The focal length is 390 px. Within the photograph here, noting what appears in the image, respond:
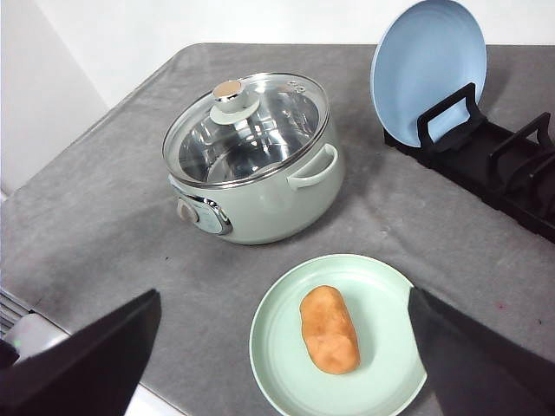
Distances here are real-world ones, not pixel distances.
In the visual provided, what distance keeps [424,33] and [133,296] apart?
55.9 cm

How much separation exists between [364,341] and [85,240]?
506mm

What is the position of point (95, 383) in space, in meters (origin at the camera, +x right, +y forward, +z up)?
(-0.042, 0.088, -0.040)

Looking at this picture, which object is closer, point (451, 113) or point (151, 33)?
point (451, 113)

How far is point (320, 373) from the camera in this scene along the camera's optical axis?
16.65 inches

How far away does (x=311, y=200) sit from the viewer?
1.662 ft

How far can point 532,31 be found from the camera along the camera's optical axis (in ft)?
2.294

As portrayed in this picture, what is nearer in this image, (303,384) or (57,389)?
(57,389)

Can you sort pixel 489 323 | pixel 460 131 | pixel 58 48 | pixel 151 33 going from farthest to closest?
pixel 58 48 → pixel 151 33 → pixel 460 131 → pixel 489 323

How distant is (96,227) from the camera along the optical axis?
697 mm

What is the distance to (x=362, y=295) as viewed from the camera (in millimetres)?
469

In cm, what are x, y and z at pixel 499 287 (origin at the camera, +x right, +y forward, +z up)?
(23.9, 44.0, -9.0)

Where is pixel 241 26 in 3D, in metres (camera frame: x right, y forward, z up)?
(-0.112, 1.015, 0.465)

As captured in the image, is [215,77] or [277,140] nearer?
[277,140]

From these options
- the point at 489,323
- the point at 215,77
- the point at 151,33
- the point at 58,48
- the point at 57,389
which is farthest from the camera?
the point at 58,48

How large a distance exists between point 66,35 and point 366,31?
1.161 metres

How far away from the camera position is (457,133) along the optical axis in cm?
58.3

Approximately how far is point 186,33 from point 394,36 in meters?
0.789

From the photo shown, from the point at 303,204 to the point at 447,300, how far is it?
20.2 cm

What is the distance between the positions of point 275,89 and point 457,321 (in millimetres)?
511

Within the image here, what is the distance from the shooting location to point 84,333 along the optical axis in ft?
0.308

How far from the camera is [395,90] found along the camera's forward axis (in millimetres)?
562

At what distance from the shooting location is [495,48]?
0.729 metres
